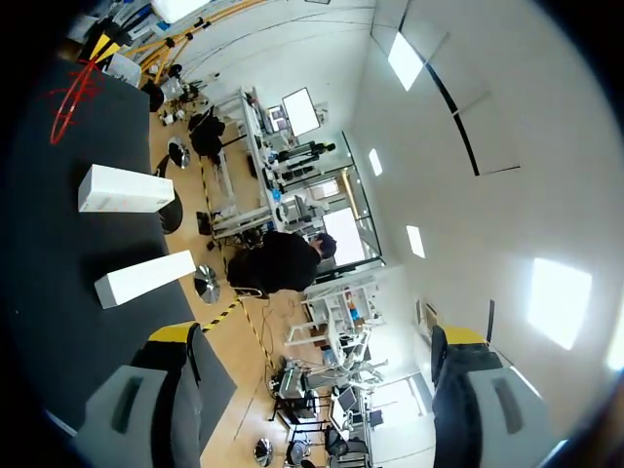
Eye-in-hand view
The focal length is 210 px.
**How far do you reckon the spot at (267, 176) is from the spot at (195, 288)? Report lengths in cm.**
123.4

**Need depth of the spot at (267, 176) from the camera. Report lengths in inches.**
74.9

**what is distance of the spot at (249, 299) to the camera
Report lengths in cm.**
236.1

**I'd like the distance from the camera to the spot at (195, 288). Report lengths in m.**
1.511

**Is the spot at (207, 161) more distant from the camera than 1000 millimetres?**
Yes

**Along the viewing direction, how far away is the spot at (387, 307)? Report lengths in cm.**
476.9

